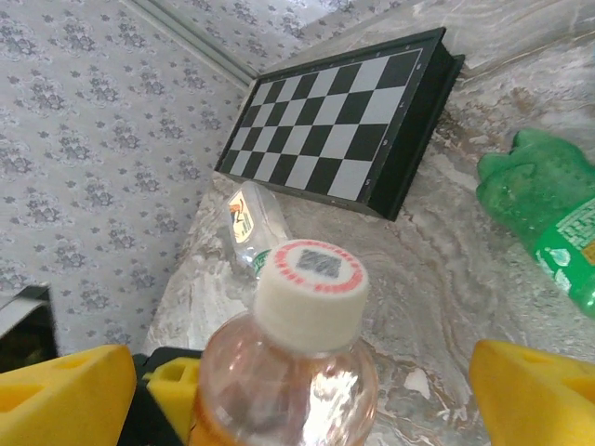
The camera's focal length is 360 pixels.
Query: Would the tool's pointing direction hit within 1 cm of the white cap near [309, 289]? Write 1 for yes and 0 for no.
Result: 0
